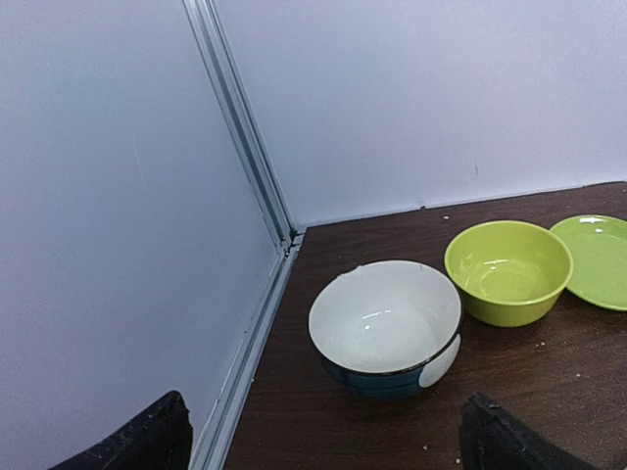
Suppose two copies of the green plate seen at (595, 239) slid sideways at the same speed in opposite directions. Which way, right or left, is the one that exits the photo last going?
Left.
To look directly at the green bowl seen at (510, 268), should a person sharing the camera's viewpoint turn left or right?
Right.
